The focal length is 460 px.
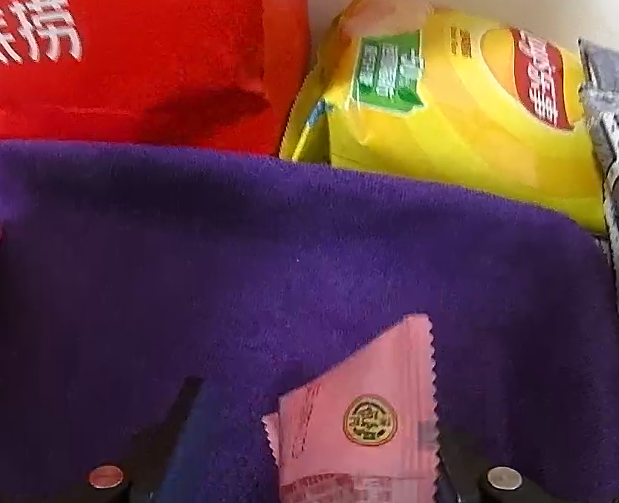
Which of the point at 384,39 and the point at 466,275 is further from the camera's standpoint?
the point at 384,39

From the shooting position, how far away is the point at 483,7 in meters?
0.220

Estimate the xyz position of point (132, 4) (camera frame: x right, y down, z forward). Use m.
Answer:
(-0.054, -0.077, 0.120)

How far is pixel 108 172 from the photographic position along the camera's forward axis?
6.64 inches

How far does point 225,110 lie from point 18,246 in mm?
114

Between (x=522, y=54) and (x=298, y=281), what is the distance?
0.486 ft

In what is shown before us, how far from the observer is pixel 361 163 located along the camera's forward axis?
17.3 cm

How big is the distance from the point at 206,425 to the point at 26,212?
0.145 m

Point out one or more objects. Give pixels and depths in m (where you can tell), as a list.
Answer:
- pink packet (363,452)
- yellow chip bag (452,110): 0.169 m

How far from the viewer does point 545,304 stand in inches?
5.45

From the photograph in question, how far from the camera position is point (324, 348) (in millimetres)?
153

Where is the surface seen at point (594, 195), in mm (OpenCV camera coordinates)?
(121, -25, 167)

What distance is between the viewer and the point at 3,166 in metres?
0.175

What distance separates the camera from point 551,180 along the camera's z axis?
6.53 inches

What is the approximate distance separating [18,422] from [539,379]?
18.4cm

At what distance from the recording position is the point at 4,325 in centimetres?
15.7

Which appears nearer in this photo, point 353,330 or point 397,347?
point 397,347

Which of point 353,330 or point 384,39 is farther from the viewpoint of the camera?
point 384,39
